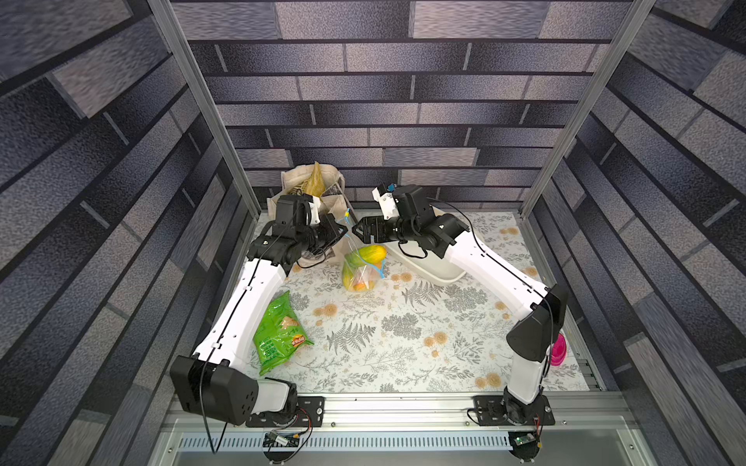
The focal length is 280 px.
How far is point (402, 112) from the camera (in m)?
0.944
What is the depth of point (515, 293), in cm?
48.6
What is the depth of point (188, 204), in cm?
82.5
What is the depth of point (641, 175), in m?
0.717
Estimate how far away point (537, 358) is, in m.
0.497
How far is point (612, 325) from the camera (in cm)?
81.2
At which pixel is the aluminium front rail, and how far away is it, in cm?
(593, 430), 76.3 cm
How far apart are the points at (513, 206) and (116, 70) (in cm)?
136.0
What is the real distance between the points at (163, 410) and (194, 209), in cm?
55.3
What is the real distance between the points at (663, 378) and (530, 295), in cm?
51.7
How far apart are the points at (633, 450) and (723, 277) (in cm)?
48.2
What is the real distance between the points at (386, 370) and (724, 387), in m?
0.716
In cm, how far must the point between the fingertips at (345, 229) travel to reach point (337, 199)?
14.0
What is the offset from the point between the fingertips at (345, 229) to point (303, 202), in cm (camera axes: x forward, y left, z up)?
-18.2, 6.8, 5.2
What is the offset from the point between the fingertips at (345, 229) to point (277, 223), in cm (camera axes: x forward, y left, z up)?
-19.5, 11.7, 0.7
